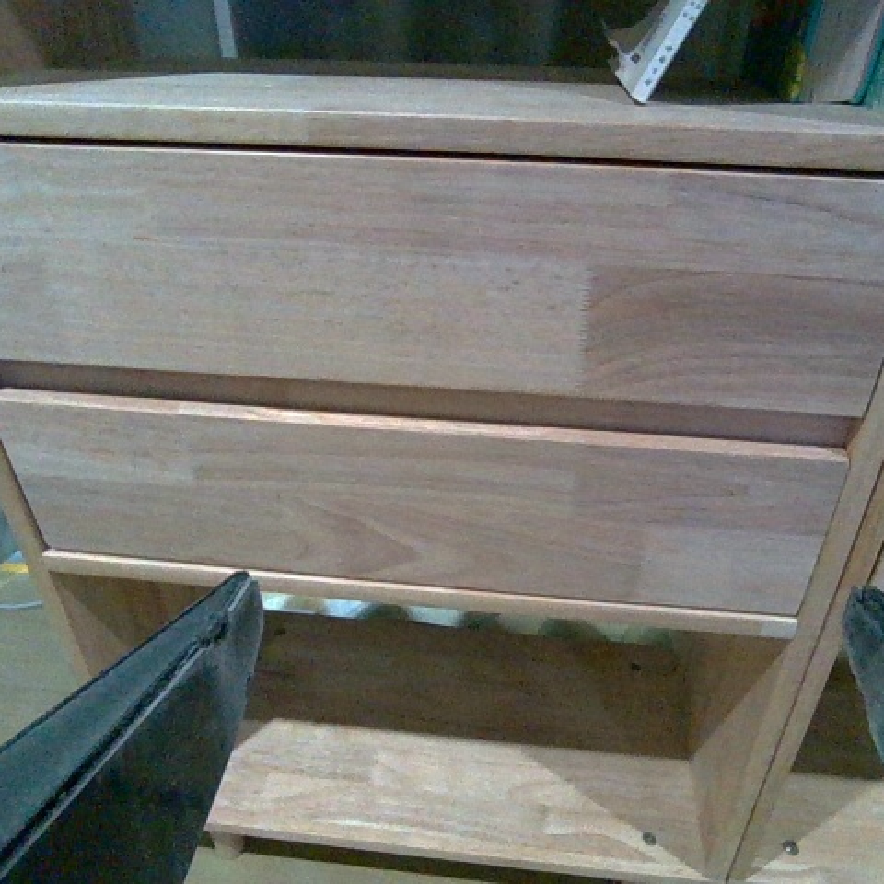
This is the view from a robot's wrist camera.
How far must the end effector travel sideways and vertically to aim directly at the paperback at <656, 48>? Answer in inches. 3.3 inches right, 2.4 inches up
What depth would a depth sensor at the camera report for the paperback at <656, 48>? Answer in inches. 15.7 inches
